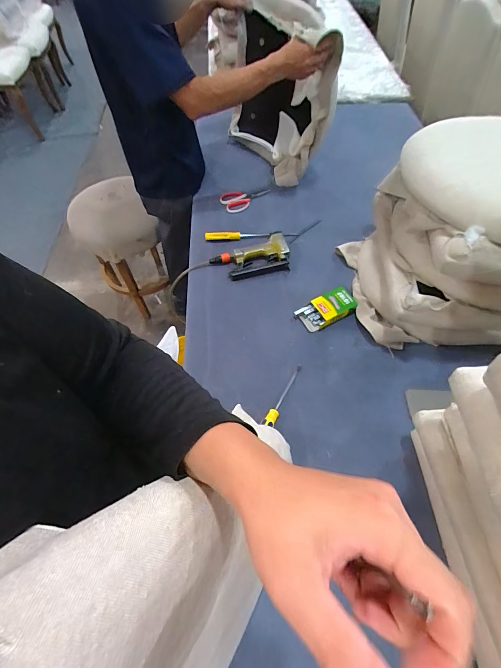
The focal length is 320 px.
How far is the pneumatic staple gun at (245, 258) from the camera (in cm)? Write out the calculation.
Edges: (211, 265), (284, 237)
Real size ≈ 24.0 cm
Apparent size = √((284 - 211)² + (265 - 237)²) = 78 px
Depth = focal length · real size / apparent size = 320 · 24.0 / 78 = 98.5 cm
